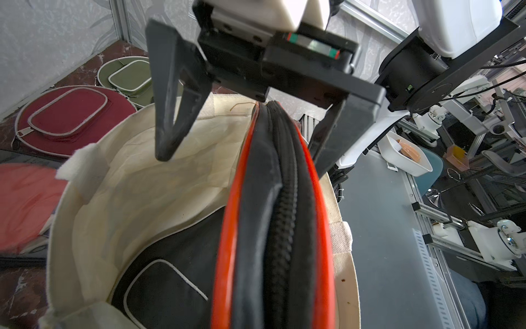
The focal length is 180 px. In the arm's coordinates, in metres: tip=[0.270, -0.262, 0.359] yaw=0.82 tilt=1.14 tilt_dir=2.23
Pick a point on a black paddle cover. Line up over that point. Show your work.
Black paddle cover: at (165, 284)
Going straight down, the gripper lands at: (262, 267)
Error right in the picture ≈ -0.069 m
Error up in the picture ≈ 0.017 m, ignoring height (the point only appears below the landing spot because of the viewpoint)
Picture right, in the arm's axes = (cos(yaw), sin(yaw)) = (cos(0.82), sin(0.82)) = (0.682, 0.731)
Picture up, in the arm's axes = (-sin(yaw), cos(yaw)) = (-0.731, 0.682)
Move = error right * picture right + error up * picture up = -0.069 * (0.682, 0.731) + 0.017 * (-0.731, 0.682) = (-0.059, -0.039) m
New position = tip + move = (0.270, -0.262) + (-0.059, -0.039) = (0.211, -0.301) m
Distance to move = sqrt((-0.059)^2 + (-0.039)^2) = 0.071 m
Lined up already (within 0.02 m)? 0.071 >= 0.02, so no
